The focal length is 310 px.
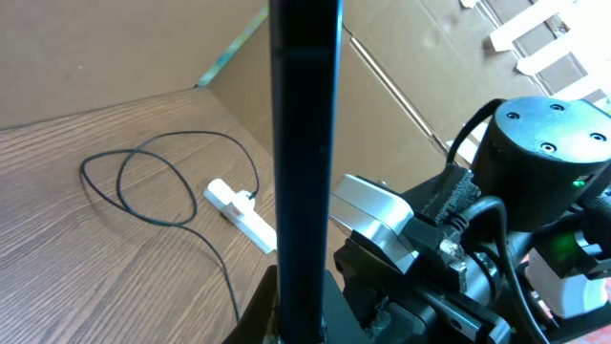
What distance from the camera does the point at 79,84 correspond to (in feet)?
1.66

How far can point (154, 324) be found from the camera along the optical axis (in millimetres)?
433

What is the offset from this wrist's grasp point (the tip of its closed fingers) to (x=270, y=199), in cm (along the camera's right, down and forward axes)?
(-10.0, 4.1, 78.4)

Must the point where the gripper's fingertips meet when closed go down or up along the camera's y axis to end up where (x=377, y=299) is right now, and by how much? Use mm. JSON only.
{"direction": "down", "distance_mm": 36}

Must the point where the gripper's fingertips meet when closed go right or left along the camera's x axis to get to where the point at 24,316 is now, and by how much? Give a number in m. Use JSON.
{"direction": "left", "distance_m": 0.309}

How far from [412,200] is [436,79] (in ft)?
2.89

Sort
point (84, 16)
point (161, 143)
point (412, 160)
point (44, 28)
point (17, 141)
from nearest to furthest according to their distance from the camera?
point (44, 28) < point (84, 16) < point (17, 141) < point (161, 143) < point (412, 160)

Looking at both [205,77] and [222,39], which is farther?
[205,77]

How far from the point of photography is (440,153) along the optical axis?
0.97 meters

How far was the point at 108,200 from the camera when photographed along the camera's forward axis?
0.50 metres

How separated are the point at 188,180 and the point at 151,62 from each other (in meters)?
0.25

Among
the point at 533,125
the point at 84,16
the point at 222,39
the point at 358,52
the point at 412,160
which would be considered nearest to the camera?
the point at 533,125

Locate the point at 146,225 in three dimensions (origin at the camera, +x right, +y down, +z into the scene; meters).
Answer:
(-0.270, 0.090, 0.522)

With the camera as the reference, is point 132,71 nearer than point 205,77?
Yes

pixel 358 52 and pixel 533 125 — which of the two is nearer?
pixel 533 125

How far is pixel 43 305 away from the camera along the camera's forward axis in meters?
0.36

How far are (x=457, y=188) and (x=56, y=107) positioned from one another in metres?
0.61

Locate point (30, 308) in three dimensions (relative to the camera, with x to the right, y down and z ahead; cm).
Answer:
(-31.1, 15.2, 34.6)

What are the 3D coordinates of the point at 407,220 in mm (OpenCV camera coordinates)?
(43, 20, 132)

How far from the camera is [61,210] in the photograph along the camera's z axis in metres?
0.43

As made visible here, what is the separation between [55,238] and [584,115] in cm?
55.4

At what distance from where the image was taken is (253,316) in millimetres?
64

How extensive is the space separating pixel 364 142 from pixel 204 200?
54.4 cm

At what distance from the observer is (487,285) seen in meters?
0.18

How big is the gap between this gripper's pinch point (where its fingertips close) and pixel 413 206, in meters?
0.07

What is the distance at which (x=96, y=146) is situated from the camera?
54.7cm

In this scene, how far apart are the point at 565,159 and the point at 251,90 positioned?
3.151 ft
